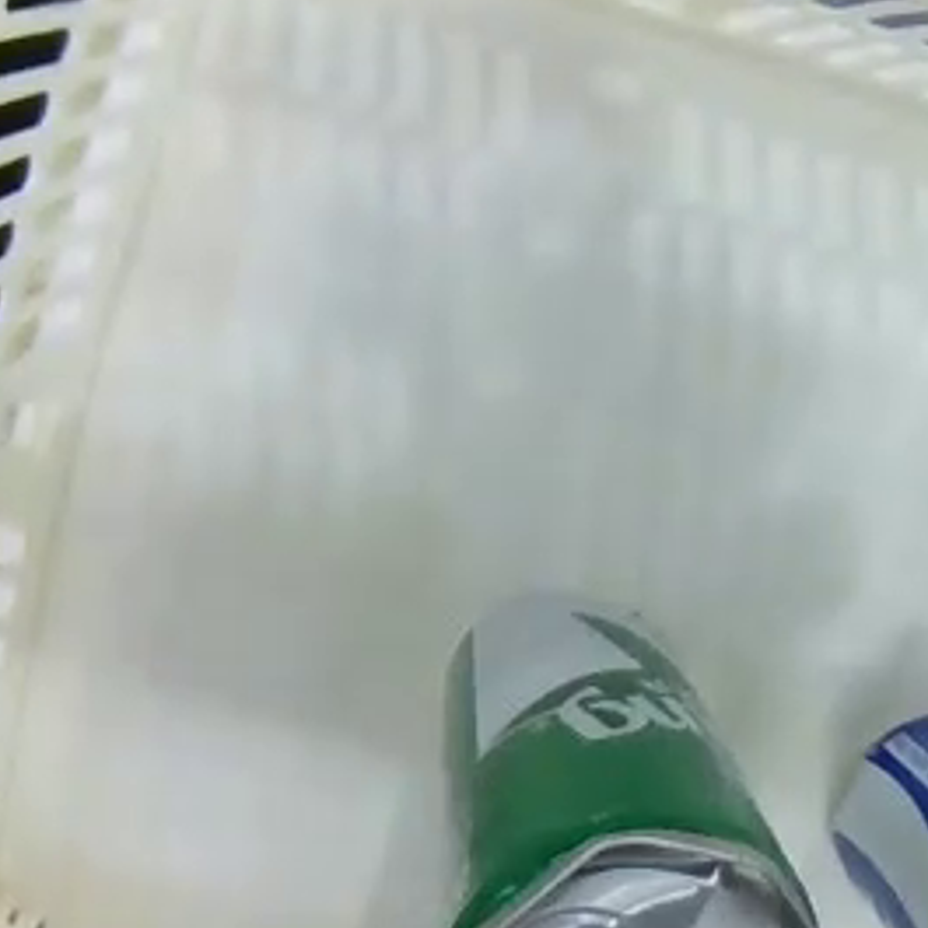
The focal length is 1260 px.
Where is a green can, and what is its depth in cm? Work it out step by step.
Position in the image: (621, 880)
Edge pixels: (463, 879), (806, 892)
Span in the image = √((806 − 463)² + (892 − 879)²) = 343 px
Real span ≈ 4.5 cm
Distance = focal length × real span / span in the image = 1260 × 4.5 / 343 = 16.5 cm
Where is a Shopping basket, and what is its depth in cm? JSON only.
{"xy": [520, 232], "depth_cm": 25.6}
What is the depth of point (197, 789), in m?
0.28
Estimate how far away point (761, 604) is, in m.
0.28
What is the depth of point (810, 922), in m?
0.16
